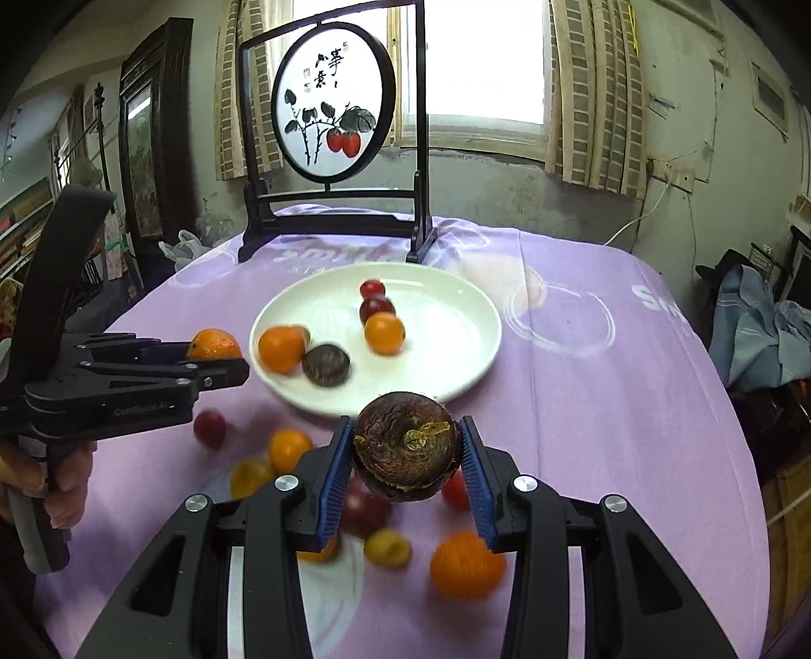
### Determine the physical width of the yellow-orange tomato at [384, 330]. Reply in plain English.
The true width of the yellow-orange tomato at [384, 330] is 3.9 centimeters.

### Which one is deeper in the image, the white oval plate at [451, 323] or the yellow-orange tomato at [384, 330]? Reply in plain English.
Of the yellow-orange tomato at [384, 330] and the white oval plate at [451, 323], the camera is farther from the white oval plate.

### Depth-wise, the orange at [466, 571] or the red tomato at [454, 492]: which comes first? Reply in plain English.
Comparing the orange at [466, 571] with the red tomato at [454, 492], the nearer to the camera is the orange.

